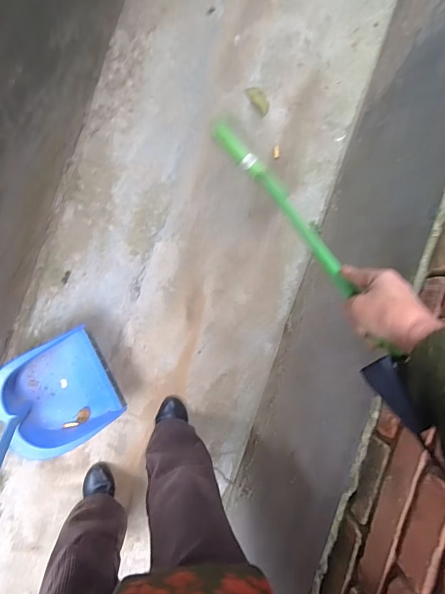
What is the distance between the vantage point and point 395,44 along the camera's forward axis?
93.6 centimetres

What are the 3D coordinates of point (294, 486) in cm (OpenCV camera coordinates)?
(13.3, 34.8, 69.3)

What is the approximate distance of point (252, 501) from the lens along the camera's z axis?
85.3 cm

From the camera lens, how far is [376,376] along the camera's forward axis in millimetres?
348

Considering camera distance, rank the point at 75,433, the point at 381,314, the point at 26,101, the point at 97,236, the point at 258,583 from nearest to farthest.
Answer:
the point at 381,314, the point at 258,583, the point at 26,101, the point at 75,433, the point at 97,236

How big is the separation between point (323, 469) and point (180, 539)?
0.828 feet

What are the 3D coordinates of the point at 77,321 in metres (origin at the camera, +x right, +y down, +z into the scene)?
(-0.370, 0.062, 0.964)

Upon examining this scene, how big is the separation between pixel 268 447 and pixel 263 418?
0.105m

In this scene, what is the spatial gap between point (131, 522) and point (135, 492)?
0.077 metres

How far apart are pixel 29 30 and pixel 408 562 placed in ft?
2.871

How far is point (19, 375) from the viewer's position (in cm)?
81.6

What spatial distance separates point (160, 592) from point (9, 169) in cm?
65.3

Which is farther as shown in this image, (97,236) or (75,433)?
(97,236)

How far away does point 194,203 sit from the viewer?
3.338 feet

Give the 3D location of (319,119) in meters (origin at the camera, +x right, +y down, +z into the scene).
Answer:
(0.267, -0.490, 1.041)

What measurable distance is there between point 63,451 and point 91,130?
0.751 metres

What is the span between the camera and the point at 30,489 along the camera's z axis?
3.089ft

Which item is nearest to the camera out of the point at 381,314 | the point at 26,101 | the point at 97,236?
the point at 381,314

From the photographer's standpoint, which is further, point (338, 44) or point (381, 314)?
point (338, 44)

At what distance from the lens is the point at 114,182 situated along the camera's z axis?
0.964 m

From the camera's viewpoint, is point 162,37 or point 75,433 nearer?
point 75,433

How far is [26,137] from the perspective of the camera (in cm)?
66.2

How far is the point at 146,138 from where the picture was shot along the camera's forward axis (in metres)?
0.981
